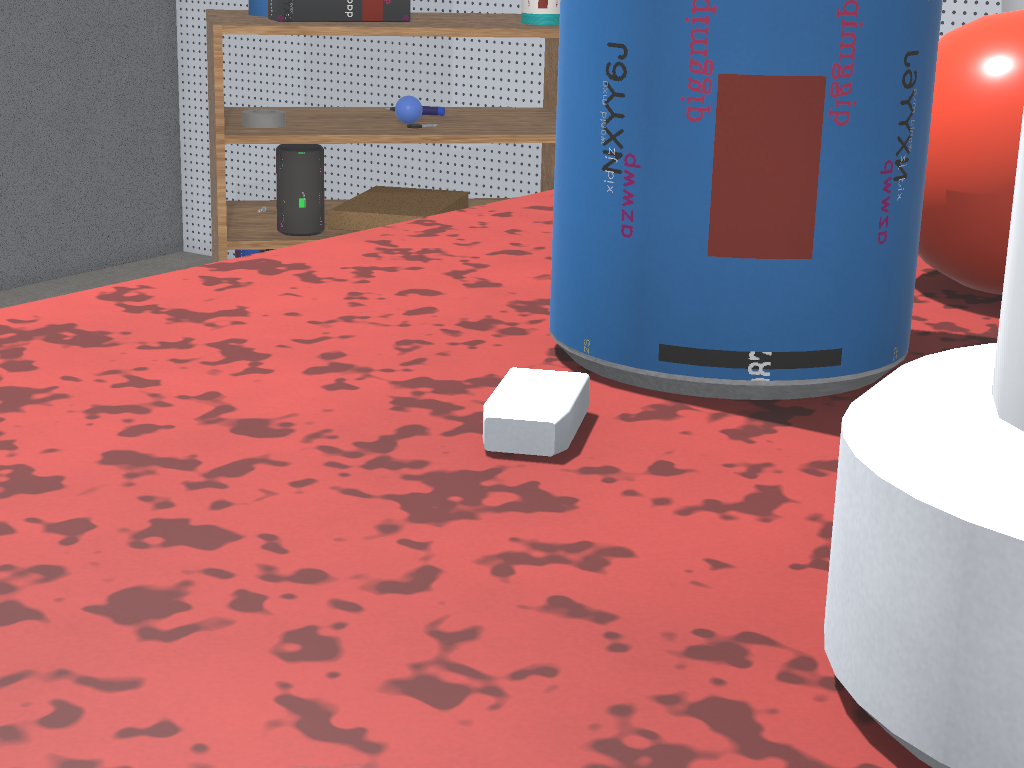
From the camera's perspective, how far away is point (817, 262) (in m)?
0.302

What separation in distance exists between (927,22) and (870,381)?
69mm

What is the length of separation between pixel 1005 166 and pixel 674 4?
0.368 ft

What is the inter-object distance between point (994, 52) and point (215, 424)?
20.1 cm

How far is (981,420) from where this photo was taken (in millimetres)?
184

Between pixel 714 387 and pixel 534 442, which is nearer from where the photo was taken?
pixel 534 442

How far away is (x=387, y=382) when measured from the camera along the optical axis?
317 mm

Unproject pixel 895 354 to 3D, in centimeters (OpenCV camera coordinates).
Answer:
(7.5, -0.6, 32.1)

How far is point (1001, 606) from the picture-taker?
0.163m

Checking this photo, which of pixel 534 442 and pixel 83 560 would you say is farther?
pixel 534 442

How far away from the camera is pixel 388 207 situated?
235.8cm

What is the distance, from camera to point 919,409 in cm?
18.7

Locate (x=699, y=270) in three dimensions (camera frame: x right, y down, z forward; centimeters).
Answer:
(3.5, -2.1, 30.2)

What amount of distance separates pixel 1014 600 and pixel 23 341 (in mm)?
234

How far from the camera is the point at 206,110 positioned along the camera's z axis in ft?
13.609

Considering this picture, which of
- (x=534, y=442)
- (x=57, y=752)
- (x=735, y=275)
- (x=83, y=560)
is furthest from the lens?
(x=735, y=275)

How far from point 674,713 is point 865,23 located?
0.151 metres

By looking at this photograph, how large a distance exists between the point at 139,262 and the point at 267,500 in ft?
13.188

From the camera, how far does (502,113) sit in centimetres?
250.0

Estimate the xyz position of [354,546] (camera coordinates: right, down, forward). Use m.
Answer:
(-0.023, 0.023, 0.236)

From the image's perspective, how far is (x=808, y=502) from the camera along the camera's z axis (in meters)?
0.258

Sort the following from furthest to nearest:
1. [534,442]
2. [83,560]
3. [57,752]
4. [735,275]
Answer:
[735,275] → [534,442] → [83,560] → [57,752]
